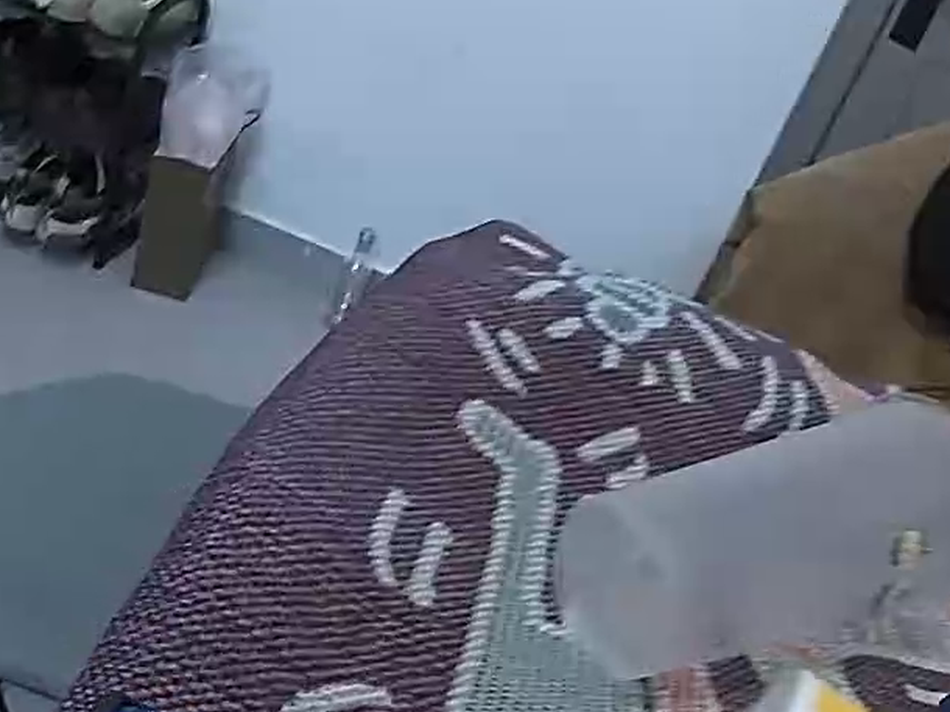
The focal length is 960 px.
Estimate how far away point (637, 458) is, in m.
0.367
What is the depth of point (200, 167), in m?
1.540
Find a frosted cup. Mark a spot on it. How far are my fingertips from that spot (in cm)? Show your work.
Where the fingertips would meet: pixel (538, 681), depth ≈ 13.1 cm
Frosted cup: pixel (813, 533), depth ≈ 29.1 cm
Ahead = object depth − fingertip depth = 29.1 − 13.1 = 16.0 cm
Right of the fingertips ≈ 8.6 cm
Down from the fingertips ≈ -0.3 cm
Straight-line distance = √(ahead² + right² + down²) = √(16.0² + 8.6² + (-0.3)²) = 18.2 cm
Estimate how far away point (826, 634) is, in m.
0.308
